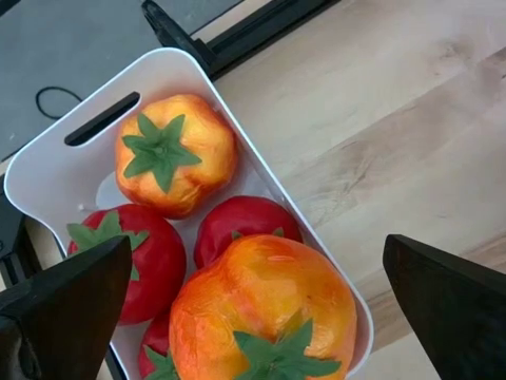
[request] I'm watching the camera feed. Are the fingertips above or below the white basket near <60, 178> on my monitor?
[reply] below
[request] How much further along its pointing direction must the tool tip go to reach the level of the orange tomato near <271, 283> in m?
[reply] approximately 0.014 m
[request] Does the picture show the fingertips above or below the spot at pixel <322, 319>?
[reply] above
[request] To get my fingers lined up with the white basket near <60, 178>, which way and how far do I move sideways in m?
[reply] 0.123 m to the left
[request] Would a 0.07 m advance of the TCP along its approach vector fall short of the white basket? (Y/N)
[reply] Y
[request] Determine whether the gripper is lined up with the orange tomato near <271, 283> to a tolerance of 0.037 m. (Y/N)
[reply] Y
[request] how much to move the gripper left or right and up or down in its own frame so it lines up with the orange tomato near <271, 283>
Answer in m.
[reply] 0.007 m to the right; 0.021 m down
